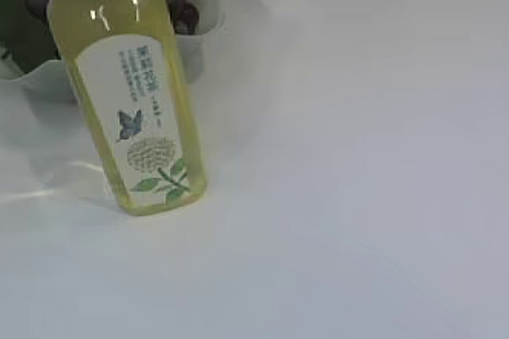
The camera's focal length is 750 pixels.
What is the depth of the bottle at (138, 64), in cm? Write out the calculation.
Real size ≈ 5.8 cm
Edge pixels: (72, 82), (178, 54)
Size in pixels = sqrt((178 - 72)^2 + (82 - 54)^2) = 110 px
Distance from the camera = focal length * real size / size in pixels = 750 * 5.8 / 110 = 39.5 cm
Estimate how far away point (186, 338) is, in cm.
41.6
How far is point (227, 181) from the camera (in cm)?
48.9
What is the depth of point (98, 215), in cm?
48.3
